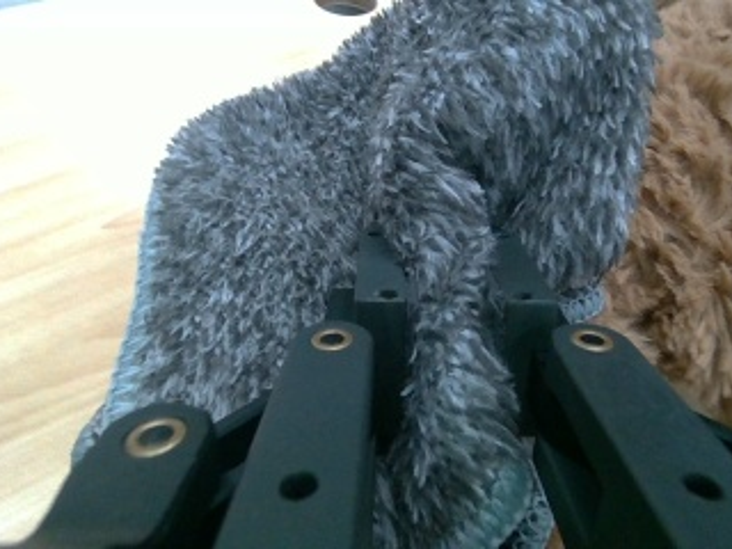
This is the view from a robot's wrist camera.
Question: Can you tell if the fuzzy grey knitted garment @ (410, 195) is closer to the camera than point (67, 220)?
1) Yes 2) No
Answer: 1

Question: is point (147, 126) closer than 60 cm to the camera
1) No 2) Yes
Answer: 2

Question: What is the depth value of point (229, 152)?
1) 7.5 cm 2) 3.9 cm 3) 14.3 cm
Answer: 3

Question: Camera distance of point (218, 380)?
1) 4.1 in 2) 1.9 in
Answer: 1

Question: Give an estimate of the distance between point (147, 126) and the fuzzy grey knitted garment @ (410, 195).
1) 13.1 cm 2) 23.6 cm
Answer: 2

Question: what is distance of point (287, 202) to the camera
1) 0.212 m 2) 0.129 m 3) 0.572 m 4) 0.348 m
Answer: 2

